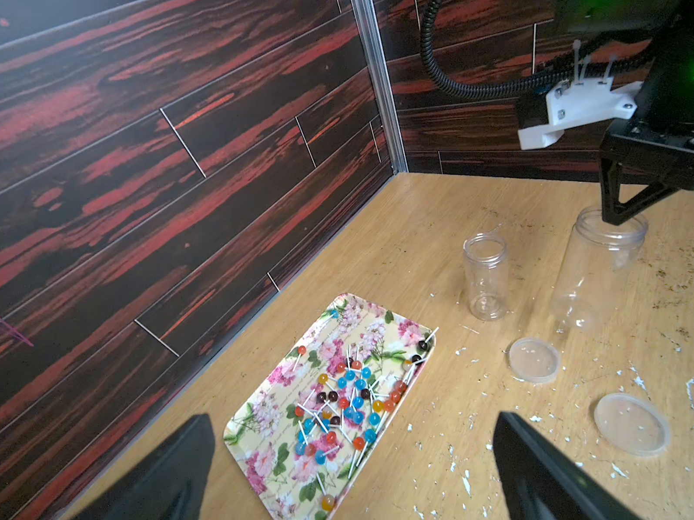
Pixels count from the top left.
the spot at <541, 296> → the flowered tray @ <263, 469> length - 45.3 cm
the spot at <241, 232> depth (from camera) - 57.6 cm
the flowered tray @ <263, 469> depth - 38.6 cm
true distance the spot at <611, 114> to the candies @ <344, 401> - 40.7 cm
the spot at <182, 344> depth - 53.8 cm
